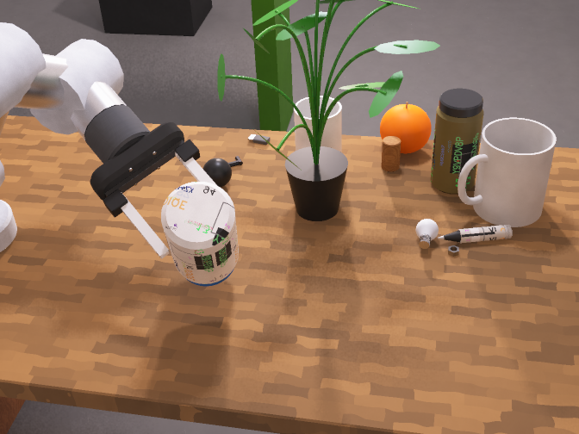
### depth of point (306, 108)
Measure in millimetres. A rough figure will do.
1169 mm from the camera.

### From the camera's point of view, is the cylinder at (390, 153) or the jar at (201, 232) farther away?
The cylinder lies farther out.

### Depth to the marker at (479, 234), please. Measure in millimetres. A rough figure will do.
It's 1003 mm away.

